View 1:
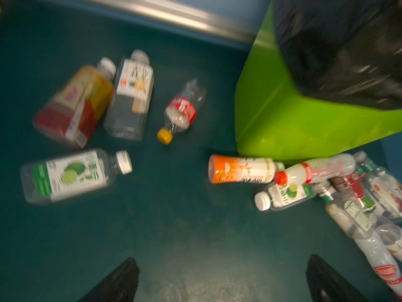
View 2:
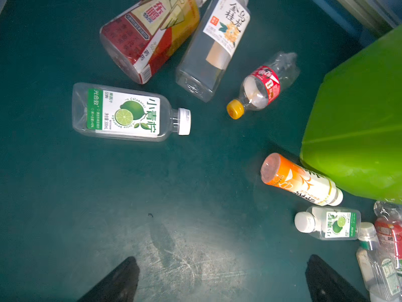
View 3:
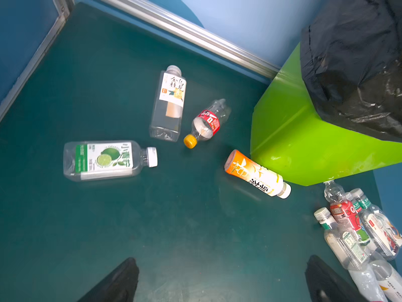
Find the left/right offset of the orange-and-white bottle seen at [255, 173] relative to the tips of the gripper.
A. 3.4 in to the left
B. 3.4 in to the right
B. 3.4 in to the right
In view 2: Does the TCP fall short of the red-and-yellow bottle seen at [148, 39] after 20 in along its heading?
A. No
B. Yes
A. No
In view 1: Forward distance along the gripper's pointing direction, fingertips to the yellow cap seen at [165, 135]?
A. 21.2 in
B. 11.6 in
B. 11.6 in
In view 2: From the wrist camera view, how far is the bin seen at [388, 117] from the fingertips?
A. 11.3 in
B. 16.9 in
A. 11.3 in
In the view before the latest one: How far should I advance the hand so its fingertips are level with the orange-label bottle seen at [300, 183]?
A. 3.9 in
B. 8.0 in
B. 8.0 in
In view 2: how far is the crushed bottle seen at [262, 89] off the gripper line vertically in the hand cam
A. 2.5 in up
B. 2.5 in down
A. 2.5 in up
